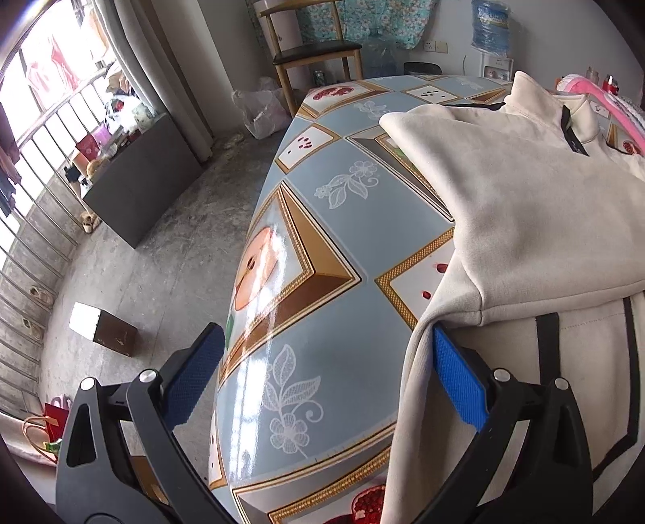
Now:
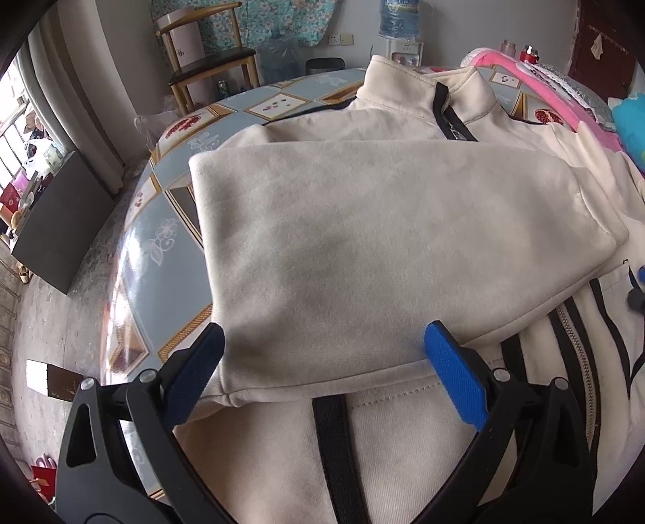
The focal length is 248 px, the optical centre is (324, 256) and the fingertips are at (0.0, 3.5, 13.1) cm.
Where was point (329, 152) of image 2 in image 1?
[508, 141]
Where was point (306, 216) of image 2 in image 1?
[511, 184]
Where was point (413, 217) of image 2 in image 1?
[573, 204]
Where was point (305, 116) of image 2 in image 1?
[471, 109]
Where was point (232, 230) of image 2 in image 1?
[461, 178]
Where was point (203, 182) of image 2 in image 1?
[413, 136]
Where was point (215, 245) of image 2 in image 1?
[454, 185]
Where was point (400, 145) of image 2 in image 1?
[551, 150]
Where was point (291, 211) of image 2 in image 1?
[499, 177]
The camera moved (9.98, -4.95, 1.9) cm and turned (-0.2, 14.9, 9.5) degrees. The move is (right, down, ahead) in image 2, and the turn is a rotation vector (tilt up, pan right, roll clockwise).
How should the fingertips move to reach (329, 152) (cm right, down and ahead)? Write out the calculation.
Match in image 1: (508, 141)
Lens distortion: too large to triangulate
Estimated depth ≈ 18.3 cm
Right of the camera ≈ 0.4 cm
Down from the camera ≈ -8.2 cm
From the fingertips = (right, down, depth) - fingertips = (0.4, -8.2, 18.3) - (0.0, 3.5, 13.1) = (0.4, -11.7, 5.2) cm
If I closed now, would that point be between the fingertips? no
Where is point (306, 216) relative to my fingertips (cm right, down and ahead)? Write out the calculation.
Match in image 1: (511, 184)
Lens distortion: too large to triangulate
Estimated depth ≈ 15.1 cm
Right of the camera = (x - centre x) × depth / focal length = (306 - 324) × 15.1 / 248 = -1.1 cm
Down from the camera = (y - centre y) × depth / focal length = (216 - 256) × 15.1 / 248 = -2.4 cm
From the fingertips = (right, down, depth) - fingertips = (-1.1, -2.4, 15.1) - (0.0, 3.5, 13.1) = (-1.1, -5.9, 2.0) cm
If I closed now, would that point be between the fingertips? no
